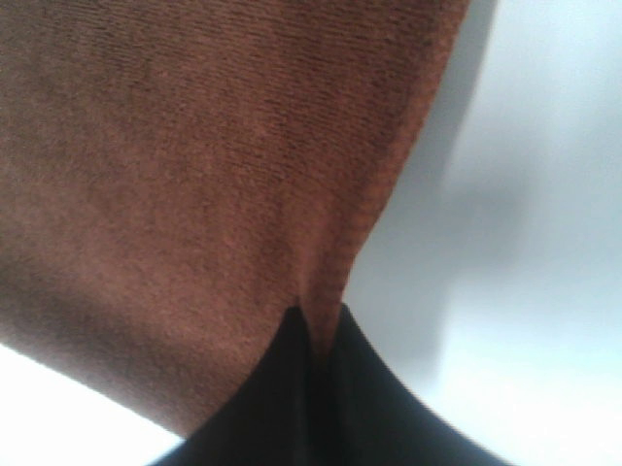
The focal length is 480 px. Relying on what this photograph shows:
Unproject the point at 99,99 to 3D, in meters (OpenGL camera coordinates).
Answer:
(-0.062, 0.034, -0.144)

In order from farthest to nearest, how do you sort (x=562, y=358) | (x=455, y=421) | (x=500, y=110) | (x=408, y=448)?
(x=455, y=421) > (x=562, y=358) > (x=500, y=110) > (x=408, y=448)

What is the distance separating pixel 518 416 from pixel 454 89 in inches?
3.77

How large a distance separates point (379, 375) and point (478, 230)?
0.053 metres

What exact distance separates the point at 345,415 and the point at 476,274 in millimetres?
67

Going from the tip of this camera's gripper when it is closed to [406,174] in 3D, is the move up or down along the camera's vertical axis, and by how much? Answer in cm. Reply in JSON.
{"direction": "up", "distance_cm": 4.2}

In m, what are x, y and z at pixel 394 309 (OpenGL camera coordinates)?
(0.024, -0.027, -0.141)

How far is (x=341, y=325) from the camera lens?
10.4cm

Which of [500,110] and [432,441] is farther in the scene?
[500,110]

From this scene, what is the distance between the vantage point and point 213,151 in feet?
0.444

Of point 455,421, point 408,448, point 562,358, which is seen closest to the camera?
point 408,448

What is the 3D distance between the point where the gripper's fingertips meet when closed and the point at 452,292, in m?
0.041

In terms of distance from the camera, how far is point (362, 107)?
0.118 m

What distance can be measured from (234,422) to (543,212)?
0.275 ft

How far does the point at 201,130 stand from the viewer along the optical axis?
0.135 metres

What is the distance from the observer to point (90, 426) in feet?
0.767

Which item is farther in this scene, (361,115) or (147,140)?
(147,140)

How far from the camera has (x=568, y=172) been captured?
108 millimetres

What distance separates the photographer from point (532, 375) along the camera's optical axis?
0.438 feet

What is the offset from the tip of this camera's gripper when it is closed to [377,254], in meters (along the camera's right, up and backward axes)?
(0.018, 0.021, -0.015)

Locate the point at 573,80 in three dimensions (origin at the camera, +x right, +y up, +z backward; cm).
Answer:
(5.4, 2.8, -10.0)

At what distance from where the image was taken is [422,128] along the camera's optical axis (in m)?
0.116

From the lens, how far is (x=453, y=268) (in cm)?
12.8

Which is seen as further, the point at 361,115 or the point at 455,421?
the point at 455,421

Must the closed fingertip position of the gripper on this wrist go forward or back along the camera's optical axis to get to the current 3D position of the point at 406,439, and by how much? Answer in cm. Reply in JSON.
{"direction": "back", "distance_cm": 5.5}

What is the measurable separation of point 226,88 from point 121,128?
1.46 inches
